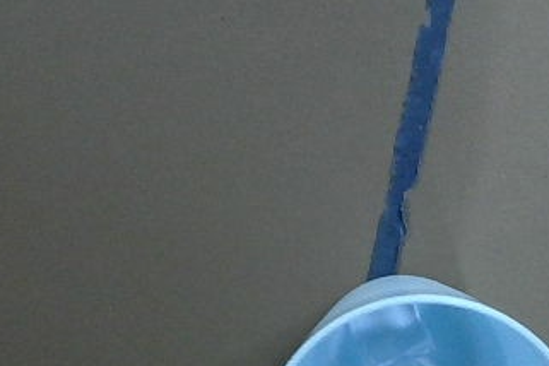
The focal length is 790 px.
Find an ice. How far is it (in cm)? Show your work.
Position in the image: (392, 334)
Edge pixels: (356, 348), (423, 324)
Size in the image = sqrt((423 - 356)**2 + (348 - 324)**2) = 71 px
Real size ~ 2.3 cm
Depth = focal length * real size / size in the image = 790 * 2.3 / 71 = 25.6 cm
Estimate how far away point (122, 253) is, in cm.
26.1
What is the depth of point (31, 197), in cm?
26.0
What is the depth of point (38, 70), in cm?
25.9
